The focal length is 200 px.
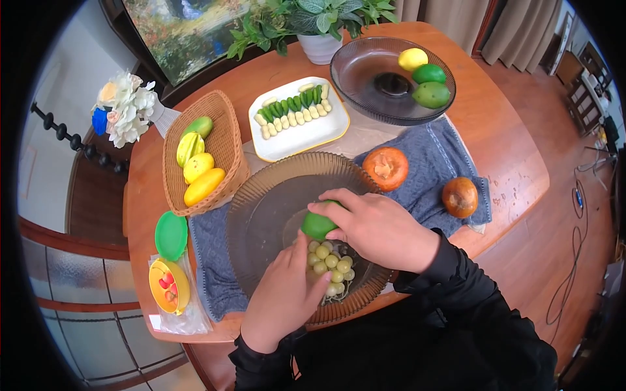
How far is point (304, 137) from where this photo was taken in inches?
15.80

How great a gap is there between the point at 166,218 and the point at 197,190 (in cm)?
16.7

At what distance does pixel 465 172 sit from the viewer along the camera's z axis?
35.1 centimetres

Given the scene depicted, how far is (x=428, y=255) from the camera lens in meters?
0.21

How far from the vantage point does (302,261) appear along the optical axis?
26.6 centimetres

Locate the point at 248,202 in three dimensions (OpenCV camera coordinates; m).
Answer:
(-0.135, 0.017, 0.332)

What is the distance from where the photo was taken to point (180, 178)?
39.3 cm

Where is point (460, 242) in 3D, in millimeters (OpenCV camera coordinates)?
(266, 97, 325)

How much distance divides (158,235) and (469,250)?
0.72 m

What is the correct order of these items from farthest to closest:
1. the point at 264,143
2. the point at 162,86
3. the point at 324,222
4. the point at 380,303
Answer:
the point at 162,86 > the point at 264,143 > the point at 380,303 > the point at 324,222

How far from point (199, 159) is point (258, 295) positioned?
1.006 ft

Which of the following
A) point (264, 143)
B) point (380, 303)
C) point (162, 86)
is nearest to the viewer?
point (380, 303)

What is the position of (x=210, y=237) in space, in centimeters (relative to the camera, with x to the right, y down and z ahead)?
(-25.3, 9.7, 38.0)

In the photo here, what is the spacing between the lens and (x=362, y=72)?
36.7cm

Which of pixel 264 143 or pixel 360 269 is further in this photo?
pixel 264 143

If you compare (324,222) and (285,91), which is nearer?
(324,222)

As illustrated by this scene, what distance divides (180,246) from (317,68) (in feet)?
1.91

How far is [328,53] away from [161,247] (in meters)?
0.65

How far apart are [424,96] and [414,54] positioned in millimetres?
121

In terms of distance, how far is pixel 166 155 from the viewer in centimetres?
37.0

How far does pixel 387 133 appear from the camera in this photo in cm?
39.6

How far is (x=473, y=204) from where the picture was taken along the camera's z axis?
0.27m
